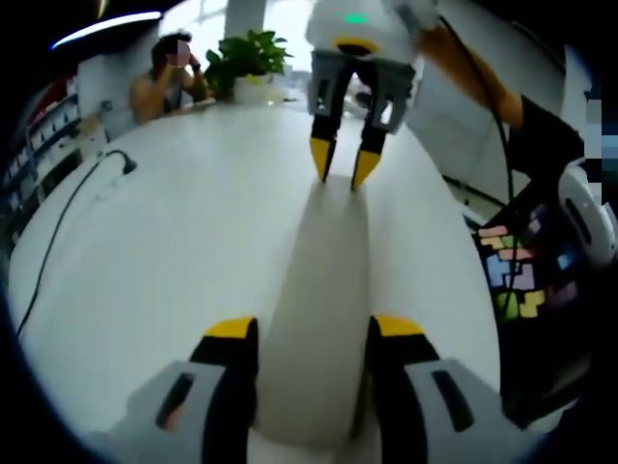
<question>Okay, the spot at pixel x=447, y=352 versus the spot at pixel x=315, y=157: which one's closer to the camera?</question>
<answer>Looks like the spot at pixel x=447, y=352.</answer>
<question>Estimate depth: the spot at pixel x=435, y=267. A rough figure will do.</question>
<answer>171 mm.</answer>
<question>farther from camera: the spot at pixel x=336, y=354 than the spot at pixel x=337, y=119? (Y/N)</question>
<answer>N</answer>
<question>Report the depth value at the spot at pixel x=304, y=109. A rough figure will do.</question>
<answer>Depth: 638 mm.</answer>
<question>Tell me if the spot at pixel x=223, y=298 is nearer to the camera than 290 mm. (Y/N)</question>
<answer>Y</answer>
